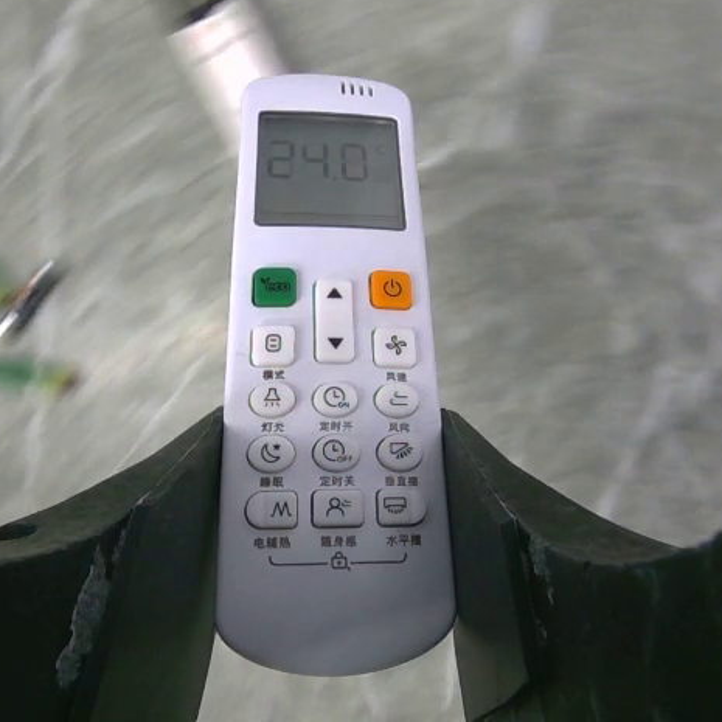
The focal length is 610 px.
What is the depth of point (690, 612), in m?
0.037
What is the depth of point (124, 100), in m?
0.294
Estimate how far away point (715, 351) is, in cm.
26.0
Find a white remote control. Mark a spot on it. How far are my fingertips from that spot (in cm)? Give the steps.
Where the fingertips would meet: at (337, 422), depth ~ 14.9 cm
White remote control: at (336, 586), depth ~ 11.4 cm
Forward = object depth - fingertip depth = 11.4 - 14.9 = -3.5 cm
Right of the fingertips ~ 0.1 cm
Down from the fingertips ~ 2.6 cm
Straight-line distance = sqrt(forward**2 + right**2 + down**2) = sqrt((-3.5)**2 + 0.1**2 + 2.6**2) = 4.4 cm
